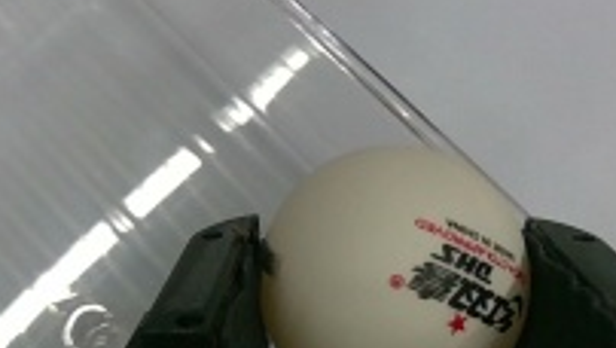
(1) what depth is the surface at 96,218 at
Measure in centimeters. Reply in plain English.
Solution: Measured from the camera, the surface at 96,218 is 19 cm away.
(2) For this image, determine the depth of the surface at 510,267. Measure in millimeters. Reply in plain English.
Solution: From the lens, the surface at 510,267 is about 90 mm away.
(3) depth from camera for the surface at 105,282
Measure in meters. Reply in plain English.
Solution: From the lens, the surface at 105,282 is about 0.19 m away.
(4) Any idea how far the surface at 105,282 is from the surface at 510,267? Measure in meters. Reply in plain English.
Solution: The distance of the surface at 105,282 from the surface at 510,267 is about 0.13 m.
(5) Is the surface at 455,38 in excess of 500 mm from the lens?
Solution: no
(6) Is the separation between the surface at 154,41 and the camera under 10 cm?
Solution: no
